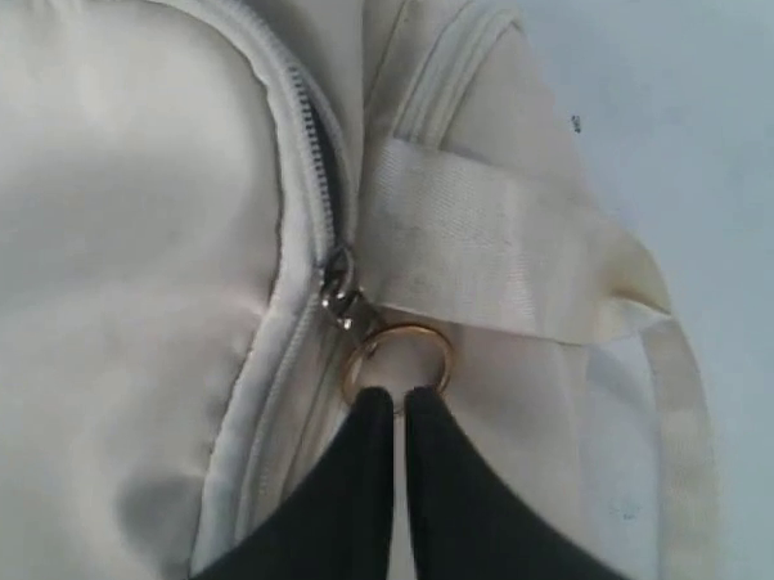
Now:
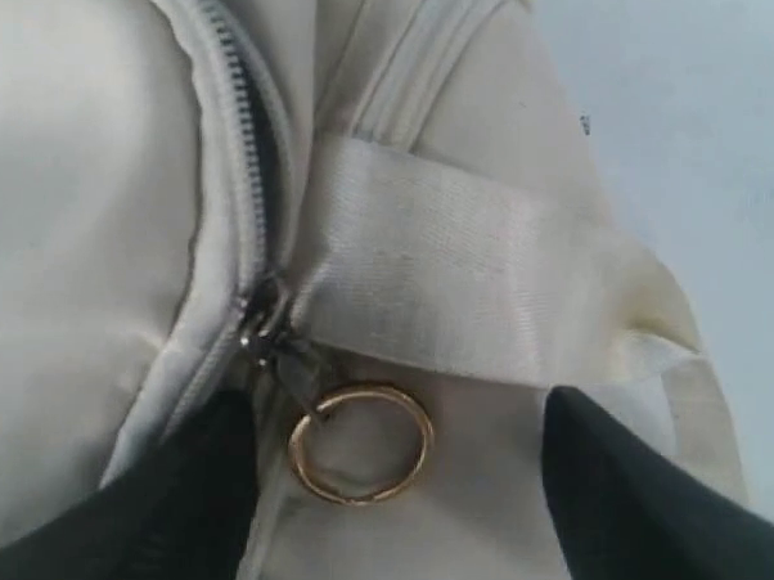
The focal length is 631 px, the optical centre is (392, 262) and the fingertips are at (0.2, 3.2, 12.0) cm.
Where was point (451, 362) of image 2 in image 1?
[467, 315]
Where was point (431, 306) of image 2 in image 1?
[454, 269]
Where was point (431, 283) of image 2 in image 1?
[453, 252]
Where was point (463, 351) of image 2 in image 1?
[476, 308]
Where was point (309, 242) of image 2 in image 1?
[363, 223]
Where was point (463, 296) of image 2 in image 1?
[477, 262]
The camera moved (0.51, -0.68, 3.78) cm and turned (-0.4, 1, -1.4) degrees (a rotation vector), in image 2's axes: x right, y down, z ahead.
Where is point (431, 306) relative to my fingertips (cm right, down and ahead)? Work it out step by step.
In image 1: (454, 269)
Lens distortion: small
Corrected for the turn = (454, 269) rotated by (0.4, -1, 1.4) degrees = (443, 266)
Disparity in y = 266 - 306 = -40 px
Pixels from centre = 266 - 262 = 4 px
Depth = (focal length * move down - pixels from centre * move ahead) / disparity = (631 * (-0.68) - 4 * 3.78) / (-40) = (-429.08 - 15.12) / (-40) = -444.2 / (-40) = 11.1 cm
Right of the camera = (x - centre x) * depth / focal length = (431 - 392) * 11.1 / 631 = 0.7 cm
Down from the camera = (y - centre y) * depth / focal length = (306 - 262) * 11.1 / 631 = 0.8 cm
From the fingertips = (right, down, depth) - fingertips = (0.7, 0.8, 11.1) - (0.2, 3.2, 12.0) = (0.5, -2.4, -0.9) cm
Would closing now pinch that exact spot? no
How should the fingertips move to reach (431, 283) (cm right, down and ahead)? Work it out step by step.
In image 1: (453, 252)
Lens distortion: small
Corrected for the turn = (453, 252) rotated by (0.4, -1, 1.4) degrees = (442, 249)
Disparity in y = 249 - 283 = -34 px
Pixels from centre = 249 - 262 = -13 px
Depth = (focal length * move down - pixels from centre * move ahead) / disparity = (631 * (-0.68) - (-13) * 3.78) / (-34) = (-429.08 - (-49.14)) / (-34) = -379.94 / (-34) = 11.2 cm
Right of the camera = (x - centre x) * depth / focal length = (431 - 392) * 11.2 / 631 = 0.7 cm
Down from the camera = (y - centre y) * depth / focal length = (283 - 262) * 11.2 / 631 = 0.4 cm
From the fingertips = (right, down, depth) - fingertips = (0.7, 0.4, 11.2) - (0.2, 3.2, 12.0) = (0.5, -2.8, -0.8) cm
Would closing now pinch that exact spot? no
